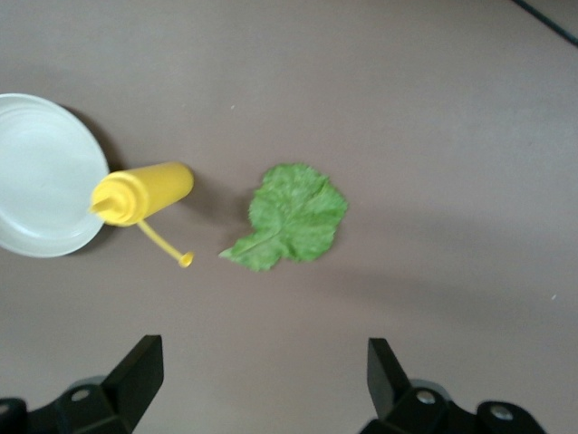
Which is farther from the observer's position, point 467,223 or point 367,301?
point 367,301

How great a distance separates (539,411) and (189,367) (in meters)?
0.511

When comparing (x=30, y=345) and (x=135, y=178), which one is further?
(x=30, y=345)

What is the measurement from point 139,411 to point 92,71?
16.42 inches

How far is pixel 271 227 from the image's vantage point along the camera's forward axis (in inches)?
17.09

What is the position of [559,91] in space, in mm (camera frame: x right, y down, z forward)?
(309, -144, 395)

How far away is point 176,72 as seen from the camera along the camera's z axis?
41.1cm

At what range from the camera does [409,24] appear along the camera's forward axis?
386mm

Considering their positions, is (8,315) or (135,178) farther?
(8,315)

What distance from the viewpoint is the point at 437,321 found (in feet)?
1.550

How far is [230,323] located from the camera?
48.9cm

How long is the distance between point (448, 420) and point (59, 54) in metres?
0.511

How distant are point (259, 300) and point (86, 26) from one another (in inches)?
15.47

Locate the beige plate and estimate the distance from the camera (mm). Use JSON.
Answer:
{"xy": [40, 175], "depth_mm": 442}

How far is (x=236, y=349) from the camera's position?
0.500 metres

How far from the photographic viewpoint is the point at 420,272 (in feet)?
1.497

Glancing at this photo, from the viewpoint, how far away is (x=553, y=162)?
414 millimetres

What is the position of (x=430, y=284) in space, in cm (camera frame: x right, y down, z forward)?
(18.7, 8.9, 46.0)
